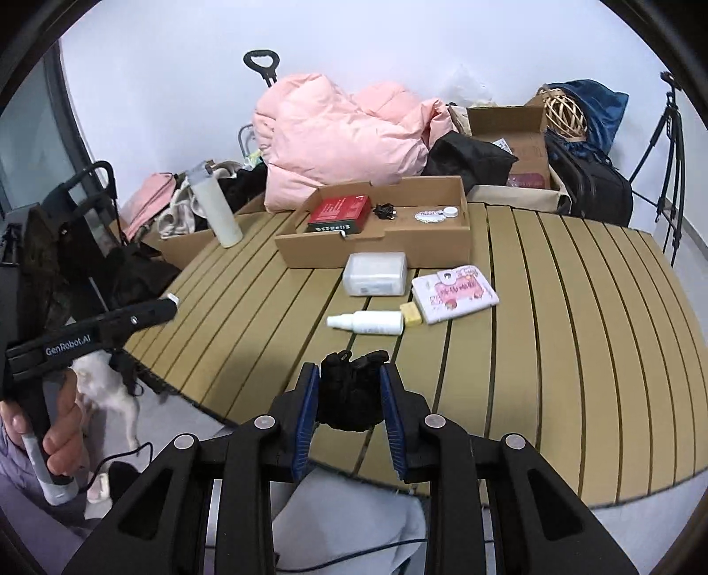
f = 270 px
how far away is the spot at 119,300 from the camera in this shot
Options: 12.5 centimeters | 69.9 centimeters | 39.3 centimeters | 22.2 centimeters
69.9 centimeters
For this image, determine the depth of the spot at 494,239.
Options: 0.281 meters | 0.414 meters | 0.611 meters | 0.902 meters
0.414 meters
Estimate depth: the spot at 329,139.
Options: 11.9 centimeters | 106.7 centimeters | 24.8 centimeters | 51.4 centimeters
51.4 centimeters
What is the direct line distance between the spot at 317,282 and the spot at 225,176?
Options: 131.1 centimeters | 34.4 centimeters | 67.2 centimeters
67.2 centimeters
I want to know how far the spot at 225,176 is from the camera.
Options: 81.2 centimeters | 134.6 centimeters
81.2 centimeters
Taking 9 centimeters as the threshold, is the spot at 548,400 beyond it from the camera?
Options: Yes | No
Yes
